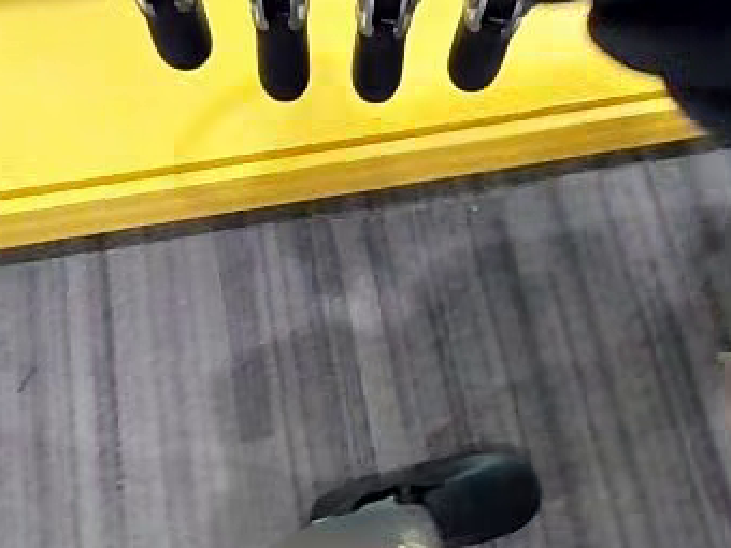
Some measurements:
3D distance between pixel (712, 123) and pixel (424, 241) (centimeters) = 55.0
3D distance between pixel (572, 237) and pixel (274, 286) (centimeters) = 28.2
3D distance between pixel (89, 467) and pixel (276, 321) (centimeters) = 21.0
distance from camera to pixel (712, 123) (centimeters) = 8.2
